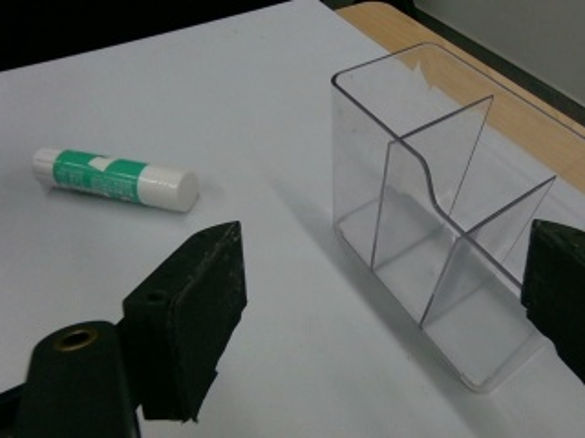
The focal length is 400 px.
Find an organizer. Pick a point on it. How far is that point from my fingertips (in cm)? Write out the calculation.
Where the fingertips would meet: at (381, 241), depth ~ 11.2 cm
Organizer: at (459, 165), depth ~ 21.6 cm
Forward = object depth - fingertip depth = 21.6 - 11.2 = 10.4 cm
Right of the fingertips ~ 5.1 cm
Down from the fingertips ~ -3.6 cm
Straight-line distance = sqrt(forward**2 + right**2 + down**2) = sqrt(10.4**2 + 5.1**2 + (-3.6)**2) = 12.1 cm
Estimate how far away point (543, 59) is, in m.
1.245
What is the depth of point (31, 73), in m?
0.333
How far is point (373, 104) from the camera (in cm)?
19.1
